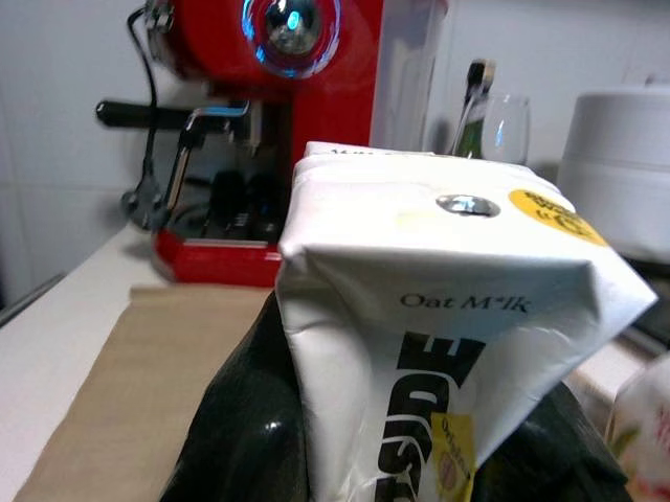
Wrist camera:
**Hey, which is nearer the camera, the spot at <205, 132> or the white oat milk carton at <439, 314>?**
That's the white oat milk carton at <439, 314>.

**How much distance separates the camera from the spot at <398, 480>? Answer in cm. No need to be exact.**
That's 7 cm.

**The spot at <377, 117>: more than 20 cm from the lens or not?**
yep

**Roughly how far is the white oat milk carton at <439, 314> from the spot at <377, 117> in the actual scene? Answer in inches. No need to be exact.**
Somewhere around 14 in.

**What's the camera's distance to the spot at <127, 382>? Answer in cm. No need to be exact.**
It's 25 cm away.

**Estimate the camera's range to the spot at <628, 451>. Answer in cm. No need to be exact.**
Maybe 17 cm.

